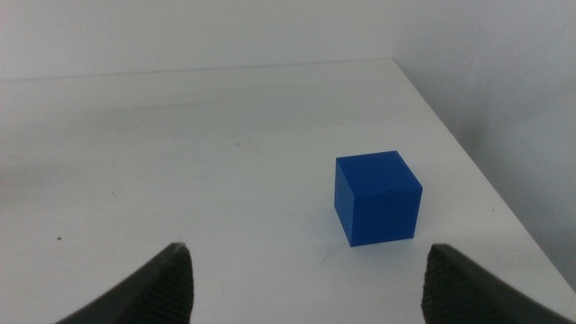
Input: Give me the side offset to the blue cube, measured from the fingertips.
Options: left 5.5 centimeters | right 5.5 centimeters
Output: right 5.5 centimeters
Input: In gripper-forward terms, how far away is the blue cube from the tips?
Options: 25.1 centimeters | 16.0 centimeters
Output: 16.0 centimeters
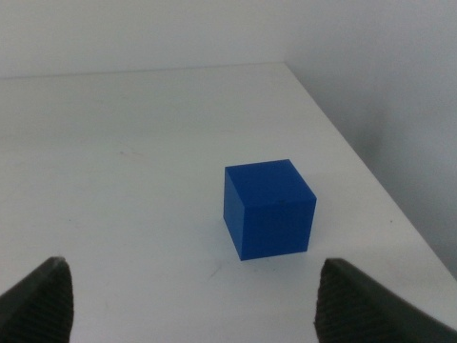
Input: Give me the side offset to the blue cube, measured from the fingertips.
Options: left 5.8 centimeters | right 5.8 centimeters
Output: right 5.8 centimeters
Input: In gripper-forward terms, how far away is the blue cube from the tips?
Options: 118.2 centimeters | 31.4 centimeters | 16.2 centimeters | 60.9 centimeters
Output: 16.2 centimeters
